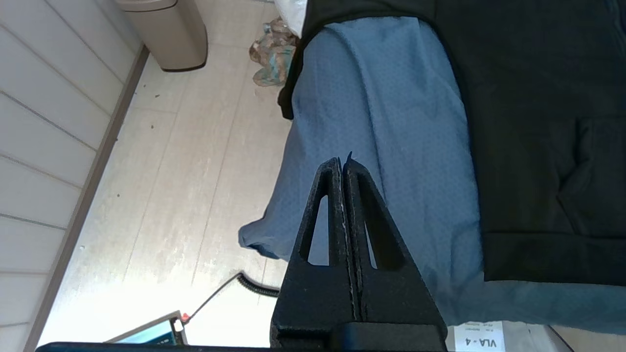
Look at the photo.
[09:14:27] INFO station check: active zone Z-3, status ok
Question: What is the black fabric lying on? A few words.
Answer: On the blue cloth

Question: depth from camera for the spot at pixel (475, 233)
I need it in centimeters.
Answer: It's about 40.0 centimeters away.

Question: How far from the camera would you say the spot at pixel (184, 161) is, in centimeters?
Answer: It's roughly 107.7 centimeters from the lens.

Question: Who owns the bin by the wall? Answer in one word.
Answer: Unknown

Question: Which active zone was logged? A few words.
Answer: Zone Z-3

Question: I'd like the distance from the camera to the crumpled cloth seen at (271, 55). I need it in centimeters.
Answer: Looks like 114.6 centimeters.

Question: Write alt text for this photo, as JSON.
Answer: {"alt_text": "A black gripper above blue and black fabric, with a pale floor and a bin near the wall."}

